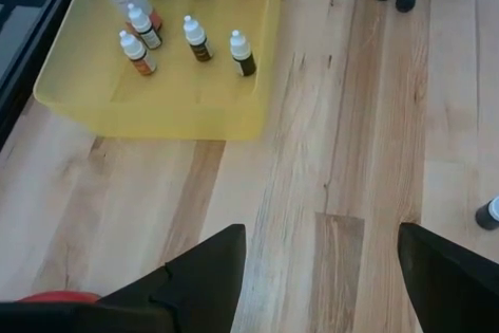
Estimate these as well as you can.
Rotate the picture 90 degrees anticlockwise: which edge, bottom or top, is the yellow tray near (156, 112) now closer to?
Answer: bottom
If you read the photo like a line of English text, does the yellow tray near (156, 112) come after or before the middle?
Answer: before
